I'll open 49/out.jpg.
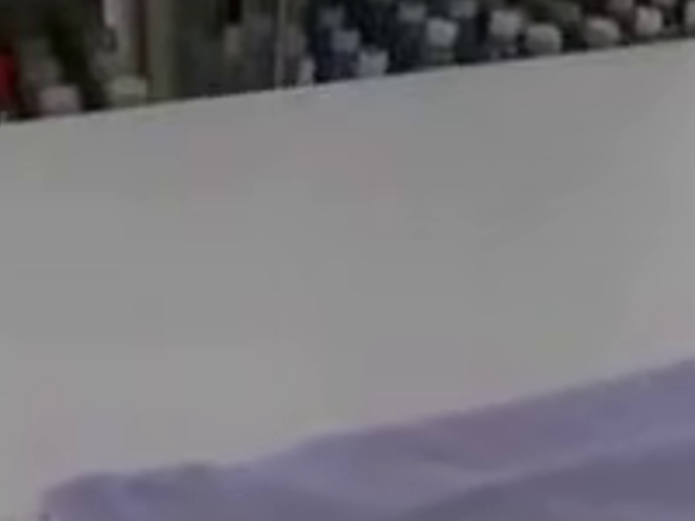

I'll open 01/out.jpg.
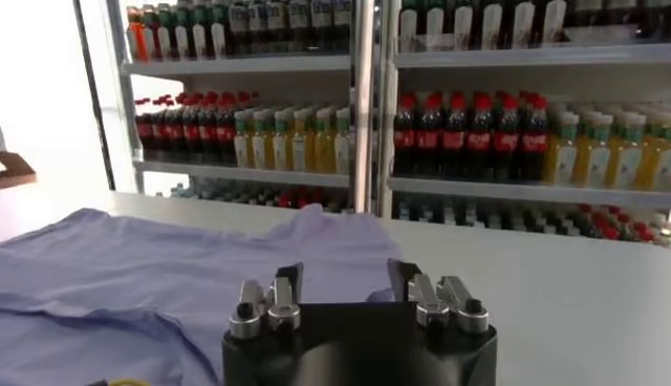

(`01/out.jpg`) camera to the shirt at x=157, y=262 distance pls 41.3 cm
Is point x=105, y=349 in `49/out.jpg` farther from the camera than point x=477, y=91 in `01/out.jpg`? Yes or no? no
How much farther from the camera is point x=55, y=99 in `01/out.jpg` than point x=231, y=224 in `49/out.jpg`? 177.2 cm
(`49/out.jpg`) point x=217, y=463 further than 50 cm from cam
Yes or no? no
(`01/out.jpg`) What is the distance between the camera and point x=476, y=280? 37.7 cm
